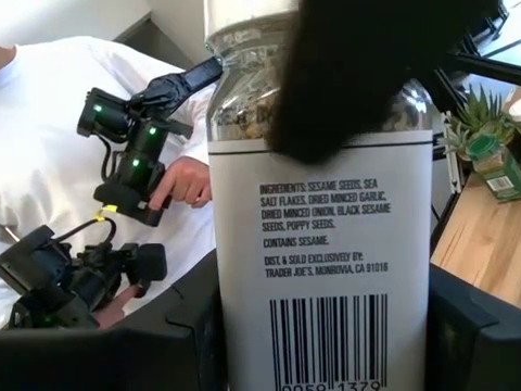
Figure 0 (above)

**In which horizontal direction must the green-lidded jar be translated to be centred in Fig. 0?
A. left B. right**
A

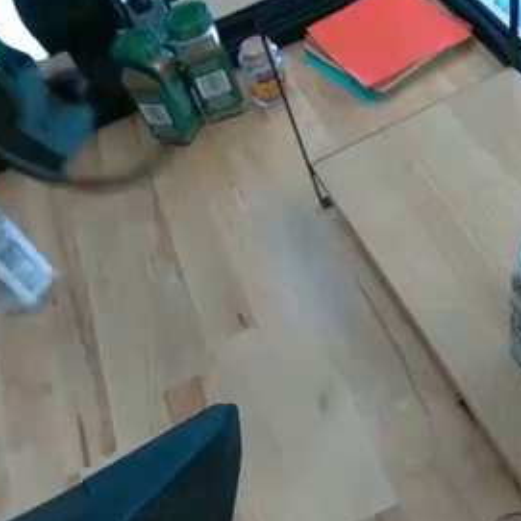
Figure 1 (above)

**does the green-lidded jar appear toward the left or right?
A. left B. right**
A

